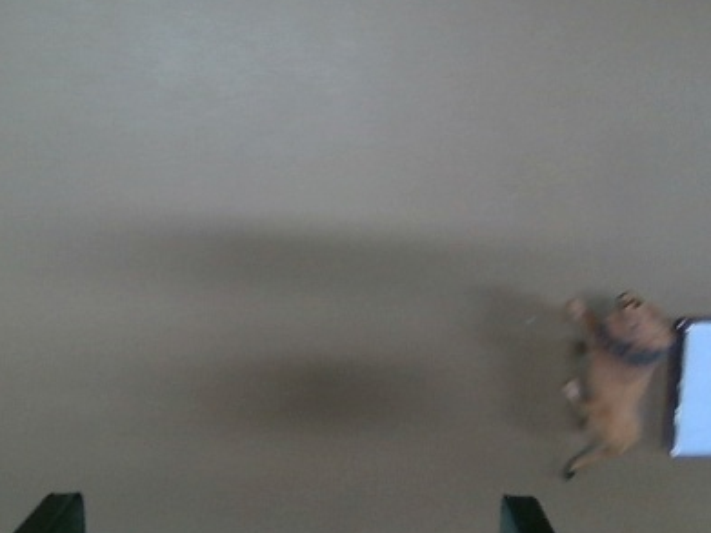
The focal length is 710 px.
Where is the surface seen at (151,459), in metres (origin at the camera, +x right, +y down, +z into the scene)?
(-0.121, 0.115, 0.420)

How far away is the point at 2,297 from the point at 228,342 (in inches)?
5.11

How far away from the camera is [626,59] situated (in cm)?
40.2

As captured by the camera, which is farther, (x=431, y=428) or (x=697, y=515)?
(x=697, y=515)

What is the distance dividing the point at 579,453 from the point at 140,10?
0.368 m

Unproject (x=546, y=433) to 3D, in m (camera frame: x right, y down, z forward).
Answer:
(0.118, 0.103, 0.441)

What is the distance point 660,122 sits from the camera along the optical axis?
411 millimetres

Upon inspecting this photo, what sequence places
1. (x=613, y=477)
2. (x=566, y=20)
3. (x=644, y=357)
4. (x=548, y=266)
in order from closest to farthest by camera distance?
(x=644, y=357)
(x=566, y=20)
(x=548, y=266)
(x=613, y=477)

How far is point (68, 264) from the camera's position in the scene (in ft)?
1.292

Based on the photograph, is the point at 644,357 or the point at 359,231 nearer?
the point at 644,357

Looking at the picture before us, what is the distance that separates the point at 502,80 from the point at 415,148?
2.45 inches

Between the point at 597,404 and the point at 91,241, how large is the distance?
30.1 cm

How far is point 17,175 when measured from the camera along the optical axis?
0.382m

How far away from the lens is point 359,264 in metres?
0.410

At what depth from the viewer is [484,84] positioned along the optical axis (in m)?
0.397

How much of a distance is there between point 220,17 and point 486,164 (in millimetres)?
170

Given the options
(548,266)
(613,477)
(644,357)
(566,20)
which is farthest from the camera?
(613,477)

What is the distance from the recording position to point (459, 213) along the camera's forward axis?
410 mm

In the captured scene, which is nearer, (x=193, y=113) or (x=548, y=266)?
(x=193, y=113)

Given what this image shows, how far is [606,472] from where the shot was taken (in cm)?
45.1

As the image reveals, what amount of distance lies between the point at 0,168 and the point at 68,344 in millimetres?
106

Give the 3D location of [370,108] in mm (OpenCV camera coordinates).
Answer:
(8, -89, 394)

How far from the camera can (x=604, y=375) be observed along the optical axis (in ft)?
1.280
